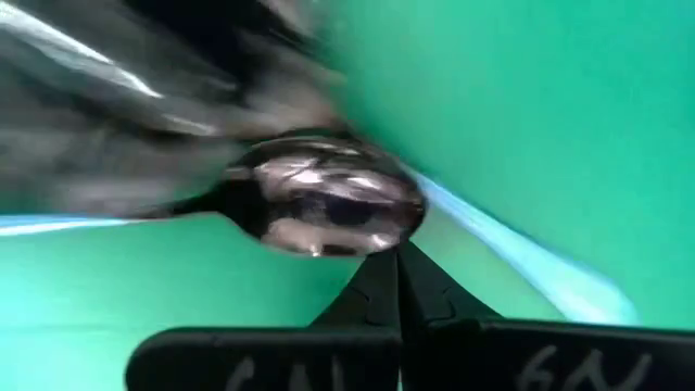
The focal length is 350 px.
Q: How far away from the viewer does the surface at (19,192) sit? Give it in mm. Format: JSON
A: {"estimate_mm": 90}
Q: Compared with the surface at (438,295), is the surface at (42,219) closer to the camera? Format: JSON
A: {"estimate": false}
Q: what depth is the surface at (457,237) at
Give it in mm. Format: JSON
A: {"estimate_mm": 115}
